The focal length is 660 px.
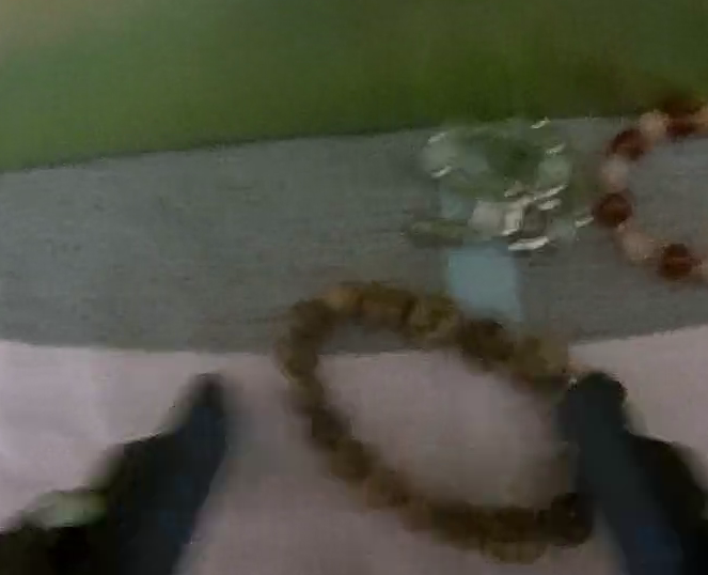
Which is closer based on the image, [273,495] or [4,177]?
[273,495]

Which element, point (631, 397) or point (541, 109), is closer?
point (631, 397)

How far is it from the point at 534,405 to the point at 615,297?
0.031 meters

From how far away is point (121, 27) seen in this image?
0.379ft

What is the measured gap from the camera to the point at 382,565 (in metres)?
0.118

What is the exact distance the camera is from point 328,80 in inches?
5.39

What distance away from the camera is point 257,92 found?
13.8 cm

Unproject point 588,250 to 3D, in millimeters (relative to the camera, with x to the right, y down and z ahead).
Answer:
(53, -8, 141)

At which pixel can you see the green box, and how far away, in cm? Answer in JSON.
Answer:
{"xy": [397, 28], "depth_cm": 12.3}

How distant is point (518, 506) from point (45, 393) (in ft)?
0.333

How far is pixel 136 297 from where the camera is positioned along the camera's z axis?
141mm

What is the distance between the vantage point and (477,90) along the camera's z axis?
0.143 m

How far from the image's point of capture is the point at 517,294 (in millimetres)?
138

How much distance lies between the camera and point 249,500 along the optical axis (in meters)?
0.124

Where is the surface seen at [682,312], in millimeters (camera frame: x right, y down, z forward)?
(73, 7, 134)

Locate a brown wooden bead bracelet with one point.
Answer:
[428,422]

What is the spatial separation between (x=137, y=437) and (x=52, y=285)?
0.042m

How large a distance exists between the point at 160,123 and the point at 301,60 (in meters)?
0.039
